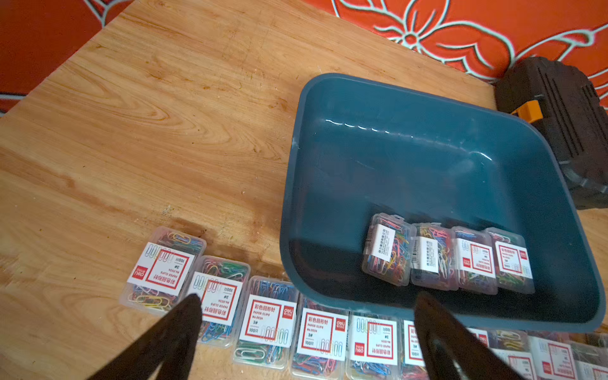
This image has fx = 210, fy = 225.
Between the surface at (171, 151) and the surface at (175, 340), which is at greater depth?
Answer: The surface at (171, 151).
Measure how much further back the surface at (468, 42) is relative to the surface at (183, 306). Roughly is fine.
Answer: 343 millimetres.
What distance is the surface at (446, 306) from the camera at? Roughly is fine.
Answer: 248 millimetres.
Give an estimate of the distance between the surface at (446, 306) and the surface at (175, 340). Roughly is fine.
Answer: 281 millimetres.
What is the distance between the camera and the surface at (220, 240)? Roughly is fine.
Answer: 244 millimetres.
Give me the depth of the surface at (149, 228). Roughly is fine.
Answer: 236 millimetres.
